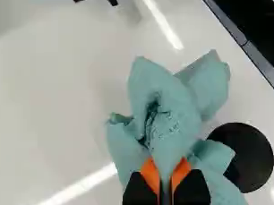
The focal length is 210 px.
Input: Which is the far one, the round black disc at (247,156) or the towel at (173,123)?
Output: The round black disc.
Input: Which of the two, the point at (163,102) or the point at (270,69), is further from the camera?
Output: The point at (270,69).
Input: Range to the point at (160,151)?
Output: 14.4 cm.
